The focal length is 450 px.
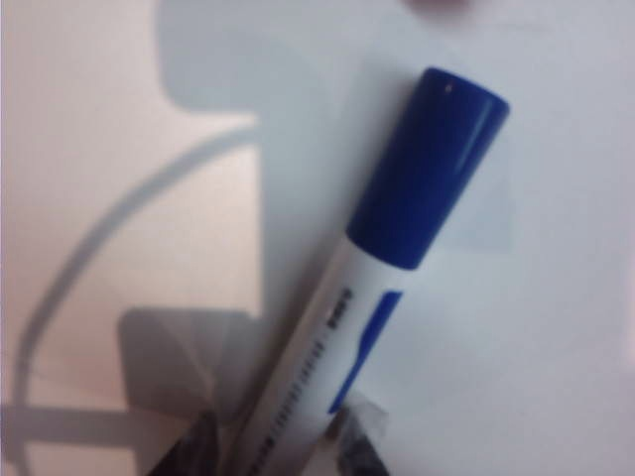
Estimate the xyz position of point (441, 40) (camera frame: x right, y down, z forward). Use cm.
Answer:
(2.0, -3.4, 7.8)

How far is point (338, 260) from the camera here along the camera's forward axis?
82mm

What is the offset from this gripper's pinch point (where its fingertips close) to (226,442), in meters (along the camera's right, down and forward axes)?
(-0.014, 0.011, 0.010)

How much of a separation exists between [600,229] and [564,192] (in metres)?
0.01

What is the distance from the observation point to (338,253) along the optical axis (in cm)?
8.2

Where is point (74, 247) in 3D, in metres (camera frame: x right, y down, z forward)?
(-0.051, 0.002, 0.093)

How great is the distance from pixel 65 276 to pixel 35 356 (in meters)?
0.02

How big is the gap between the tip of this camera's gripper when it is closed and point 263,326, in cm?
1.8

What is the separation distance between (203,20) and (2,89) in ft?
0.14

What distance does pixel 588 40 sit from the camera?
0.250 ft

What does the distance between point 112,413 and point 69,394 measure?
11 mm

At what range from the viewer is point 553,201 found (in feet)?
0.28

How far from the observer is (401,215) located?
2.96 inches

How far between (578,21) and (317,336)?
7.0cm

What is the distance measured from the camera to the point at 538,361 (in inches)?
3.73

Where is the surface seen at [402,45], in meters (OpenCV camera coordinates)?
(0.014, -0.033, 0.078)

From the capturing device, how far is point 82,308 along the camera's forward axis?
0.320 feet

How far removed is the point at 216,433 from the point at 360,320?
0.04 meters

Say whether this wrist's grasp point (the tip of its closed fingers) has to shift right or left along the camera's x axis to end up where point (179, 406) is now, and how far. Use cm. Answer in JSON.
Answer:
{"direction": "left", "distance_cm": 2.4}

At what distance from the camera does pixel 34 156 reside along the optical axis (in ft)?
0.29

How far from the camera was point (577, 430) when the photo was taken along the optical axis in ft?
0.33
